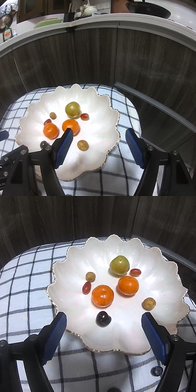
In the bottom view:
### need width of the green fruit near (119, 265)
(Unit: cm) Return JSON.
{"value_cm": 4.8}

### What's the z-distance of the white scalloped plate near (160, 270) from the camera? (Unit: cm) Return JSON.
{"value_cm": 28.1}

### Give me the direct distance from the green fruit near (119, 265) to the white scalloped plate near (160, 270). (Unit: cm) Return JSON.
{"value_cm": 10.9}

